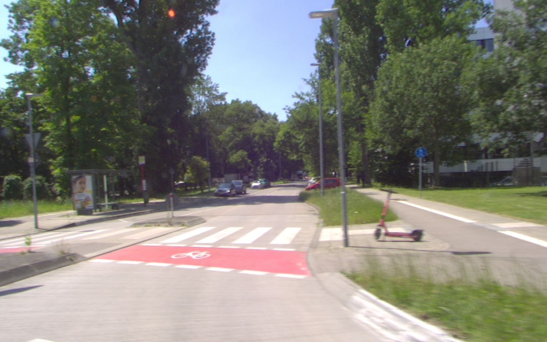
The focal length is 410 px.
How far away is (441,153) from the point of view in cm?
4524

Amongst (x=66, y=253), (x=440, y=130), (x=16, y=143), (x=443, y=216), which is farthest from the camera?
(x=16, y=143)

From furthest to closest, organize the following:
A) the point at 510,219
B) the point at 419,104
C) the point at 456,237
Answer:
the point at 419,104 > the point at 510,219 > the point at 456,237

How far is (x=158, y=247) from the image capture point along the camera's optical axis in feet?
33.0

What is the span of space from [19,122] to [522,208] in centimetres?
4550

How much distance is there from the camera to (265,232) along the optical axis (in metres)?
12.7

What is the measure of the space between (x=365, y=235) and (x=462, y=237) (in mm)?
2433

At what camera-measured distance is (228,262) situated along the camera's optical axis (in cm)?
793

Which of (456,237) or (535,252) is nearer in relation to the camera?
(535,252)

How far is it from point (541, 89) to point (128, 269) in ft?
68.0

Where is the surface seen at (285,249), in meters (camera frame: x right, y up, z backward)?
(0.28, -1.78, -9.66)

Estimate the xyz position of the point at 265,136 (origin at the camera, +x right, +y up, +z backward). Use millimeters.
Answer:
(-1628, 6189, -77248)

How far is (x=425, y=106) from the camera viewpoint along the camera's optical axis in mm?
32578

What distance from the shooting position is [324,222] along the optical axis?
14546 millimetres

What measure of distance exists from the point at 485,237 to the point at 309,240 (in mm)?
4219

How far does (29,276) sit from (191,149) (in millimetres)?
67925

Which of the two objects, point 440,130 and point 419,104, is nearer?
point 440,130

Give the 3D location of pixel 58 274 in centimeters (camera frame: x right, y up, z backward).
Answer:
(-380, -175, -708)

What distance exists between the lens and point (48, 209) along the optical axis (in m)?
24.7

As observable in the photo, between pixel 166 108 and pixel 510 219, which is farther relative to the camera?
pixel 166 108

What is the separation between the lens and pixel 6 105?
4007cm

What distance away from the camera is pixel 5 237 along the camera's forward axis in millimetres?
13880

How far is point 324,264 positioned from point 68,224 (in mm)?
13557
